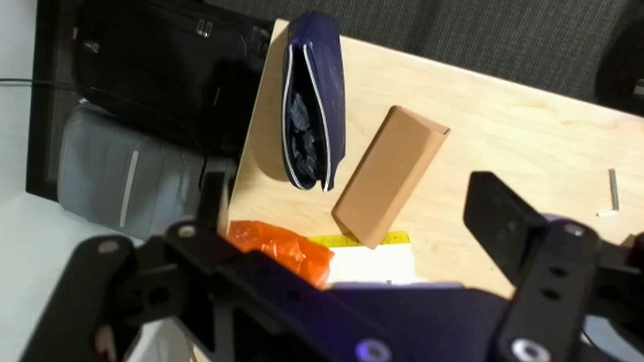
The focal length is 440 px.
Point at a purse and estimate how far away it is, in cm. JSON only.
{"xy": [326, 90], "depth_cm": 43.5}
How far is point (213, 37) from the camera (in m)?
1.116
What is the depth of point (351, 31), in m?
1.229
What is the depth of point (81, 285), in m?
0.095
